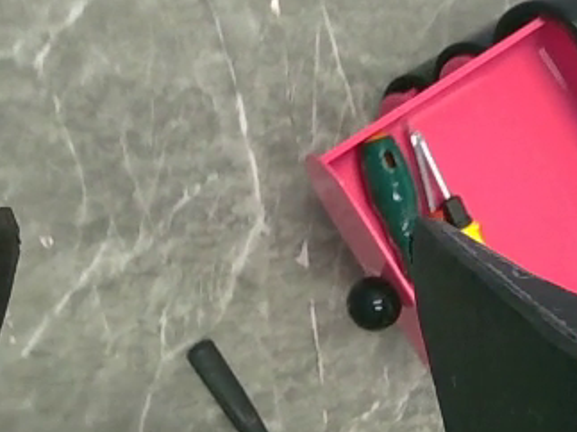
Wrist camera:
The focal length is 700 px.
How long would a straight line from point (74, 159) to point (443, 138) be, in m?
Roughly 0.229 m in a straight line.
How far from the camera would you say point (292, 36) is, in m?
About 0.535 m from the camera.
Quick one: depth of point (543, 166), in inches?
Around 17.6 in.
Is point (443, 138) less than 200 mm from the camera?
No.
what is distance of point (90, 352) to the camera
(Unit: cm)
41.2 cm or so.
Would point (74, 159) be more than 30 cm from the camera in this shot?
Yes.
